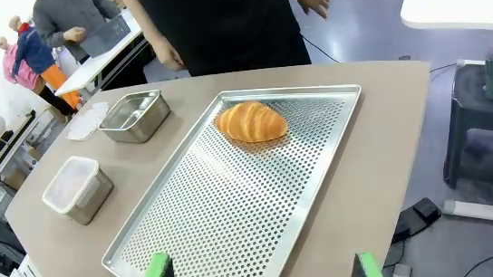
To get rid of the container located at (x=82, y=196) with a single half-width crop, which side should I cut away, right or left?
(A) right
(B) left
(B) left
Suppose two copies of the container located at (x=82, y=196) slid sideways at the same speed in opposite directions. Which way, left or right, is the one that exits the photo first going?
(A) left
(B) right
(A) left
